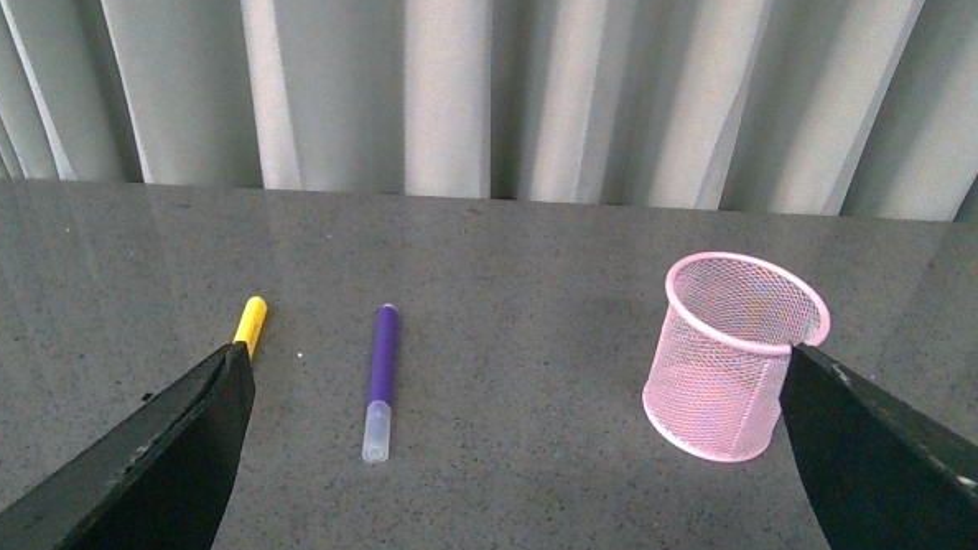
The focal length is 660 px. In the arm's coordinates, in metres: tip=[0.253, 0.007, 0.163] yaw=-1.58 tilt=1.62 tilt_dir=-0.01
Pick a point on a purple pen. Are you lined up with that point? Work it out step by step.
Purple pen: at (381, 382)
Spot straight below the gripper: below the picture
Offset right in the picture ≈ -0.048 m
Offset up in the picture ≈ 0.256 m
Picture right, in the arm's axes = (cos(yaw), sin(yaw)) = (cos(-1.58), sin(-1.58)) = (-0.009, -1.000)
Picture up, in the arm's axes = (-sin(yaw), cos(yaw)) = (1.000, -0.009)
Move = offset right * picture right + offset up * picture up = -0.048 * (-0.009, -1.000) + 0.256 * (1.000, -0.009) = (0.256, 0.046) m
New position = tip + move = (0.253, 0.007) + (0.256, 0.046) = (0.509, 0.053) m
Length of the move = sqrt(0.256^2 + 0.046^2) = 0.260 m
Lined up (within 0.02 m)? 0.260 >= 0.02, so no
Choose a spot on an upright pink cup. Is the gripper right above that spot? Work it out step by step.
Upright pink cup: at (735, 358)
Spot straight below the gripper: below the picture
Offset right in the picture ≈ 0.146 m
Offset up in the picture ≈ 0.198 m
Picture right, in the arm's axes = (cos(yaw), sin(yaw)) = (cos(-1.58), sin(-1.58)) = (-0.009, -1.000)
Picture up, in the arm's axes = (-sin(yaw), cos(yaw)) = (1.000, -0.009)
Move = offset right * picture right + offset up * picture up = 0.146 * (-0.009, -1.000) + 0.198 * (1.000, -0.009) = (0.197, -0.148) m
New position = tip + move = (0.253, 0.007) + (0.197, -0.148) = (0.450, -0.141) m
Length of the move = sqrt(0.197^2 + (-0.148)^2) = 0.246 m
Lined up (within 0.02 m)? 0.246 >= 0.02, so no
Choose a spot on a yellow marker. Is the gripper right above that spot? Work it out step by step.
Yellow marker: at (251, 323)
Spot straight below the gripper: below the picture
Offset right in the picture ≈ -0.146 m
Offset up in the picture ≈ 0.309 m
Picture right, in the arm's axes = (cos(yaw), sin(yaw)) = (cos(-1.58), sin(-1.58)) = (-0.009, -1.000)
Picture up, in the arm's axes = (-sin(yaw), cos(yaw)) = (1.000, -0.009)
Move = offset right * picture right + offset up * picture up = -0.146 * (-0.009, -1.000) + 0.309 * (1.000, -0.009) = (0.310, 0.143) m
New position = tip + move = (0.253, 0.007) + (0.310, 0.143) = (0.563, 0.150) m
Length of the move = sqrt(0.310^2 + 0.143^2) = 0.341 m
Lined up (within 0.02 m)? 0.341 >= 0.02, so no
